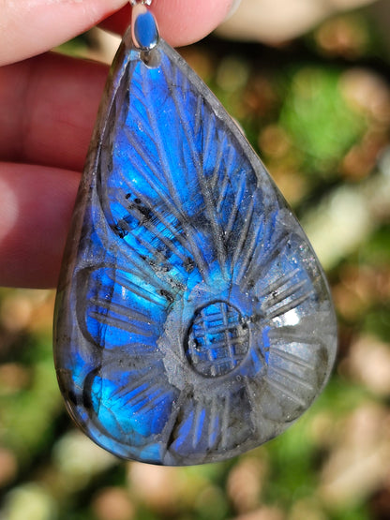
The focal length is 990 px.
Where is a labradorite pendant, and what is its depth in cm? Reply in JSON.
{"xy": [182, 278], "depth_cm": 12.5}
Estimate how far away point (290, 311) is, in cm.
12.6
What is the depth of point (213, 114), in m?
0.126
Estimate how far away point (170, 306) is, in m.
0.124
